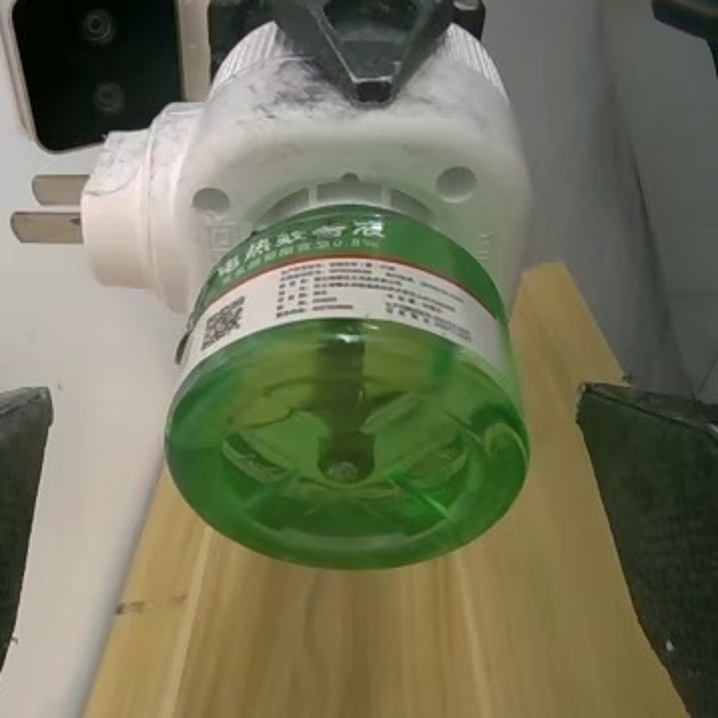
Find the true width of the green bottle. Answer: About 1.5 inches
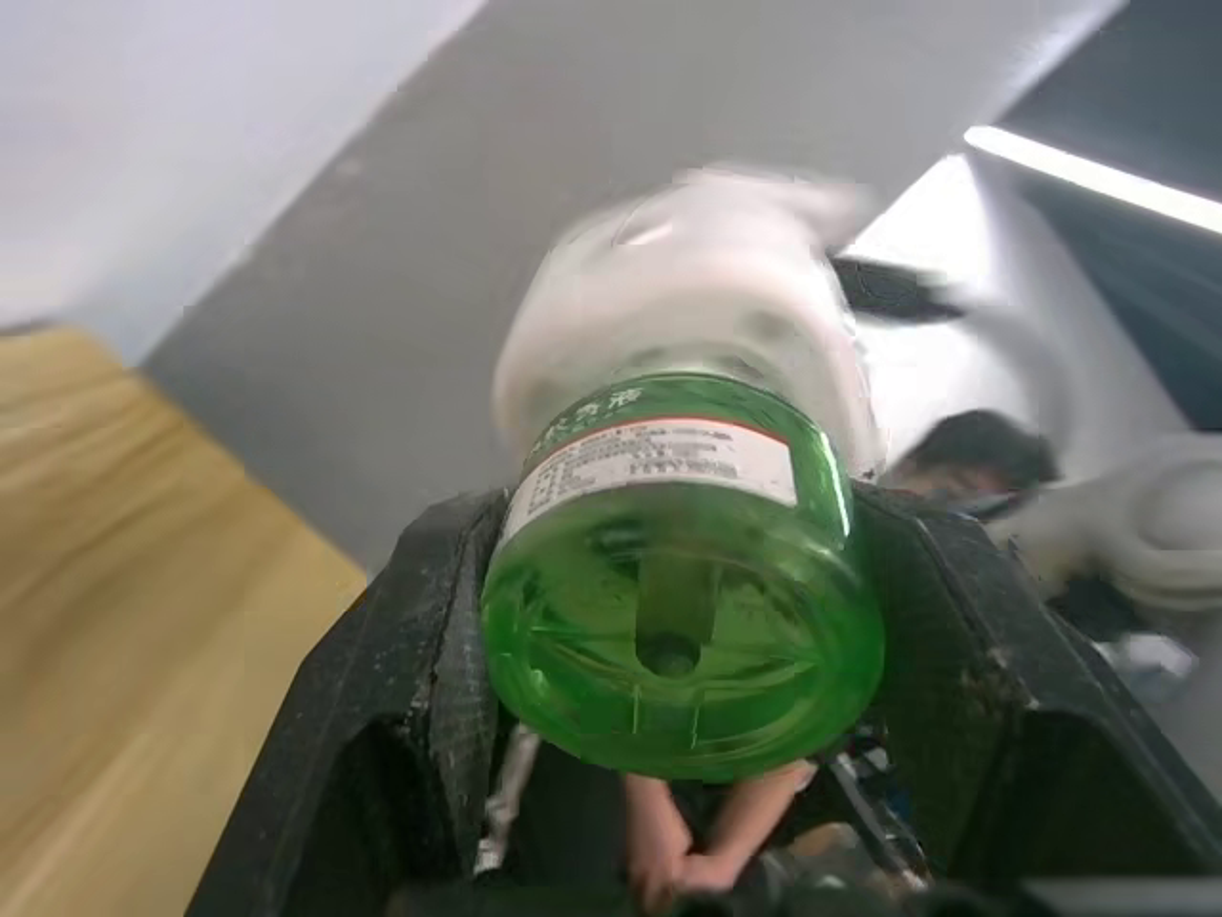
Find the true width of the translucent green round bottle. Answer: About 1.6 inches
